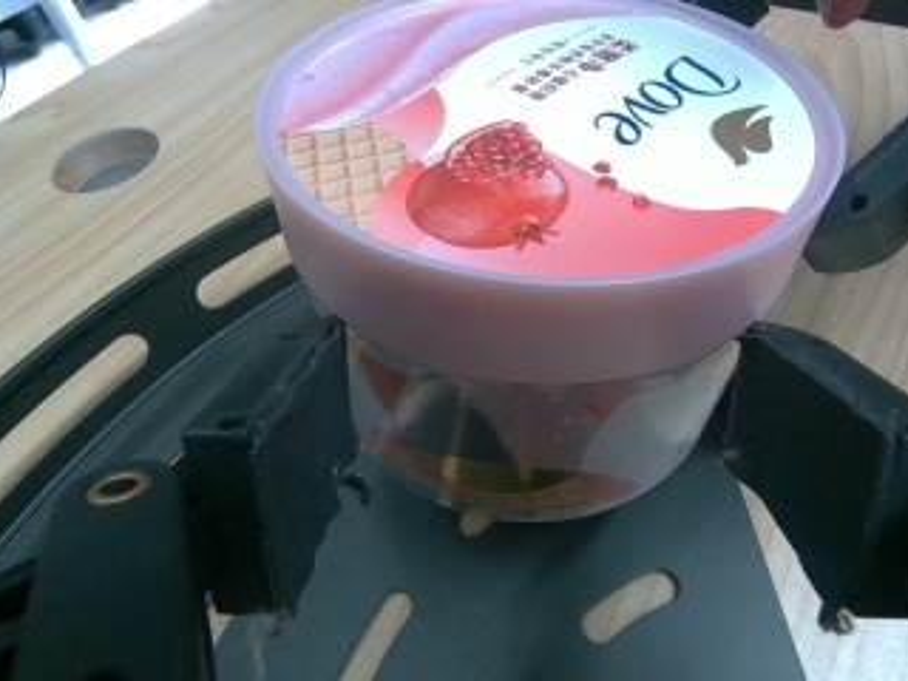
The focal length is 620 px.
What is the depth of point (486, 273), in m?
0.068
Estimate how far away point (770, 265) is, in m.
0.075
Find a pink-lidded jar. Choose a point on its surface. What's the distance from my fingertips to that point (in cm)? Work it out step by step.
Where the fingertips would meet: at (537, 382), depth ≈ 11.4 cm
Pink-lidded jar: at (554, 163), depth ≈ 8.1 cm
Forward = object depth - fingertip depth = 8.1 - 11.4 = -3.3 cm
Right of the fingertips ≈ 0.0 cm
Down from the fingertips ≈ -3.1 cm
Total distance = √(forward² + right² + down²) = √((-3.3)² + 0.0² + (-3.1)²) = 4.5 cm
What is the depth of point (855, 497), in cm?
6.9
